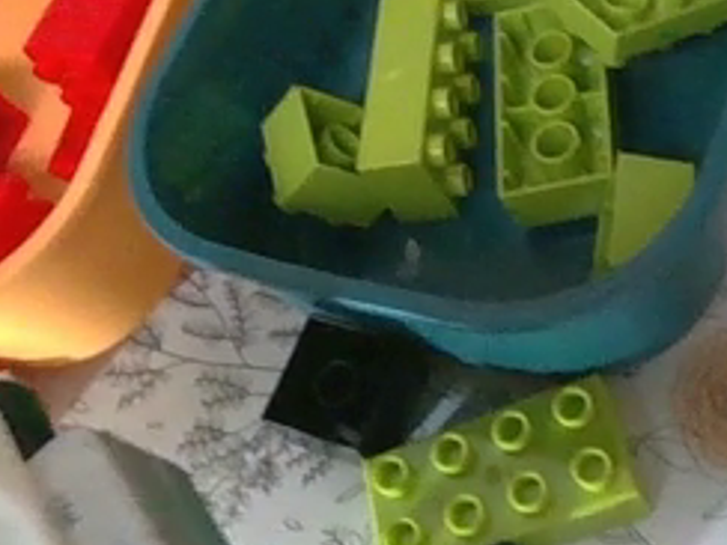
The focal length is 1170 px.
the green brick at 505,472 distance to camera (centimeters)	27.8
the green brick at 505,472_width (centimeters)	3.2
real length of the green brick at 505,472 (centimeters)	6.6
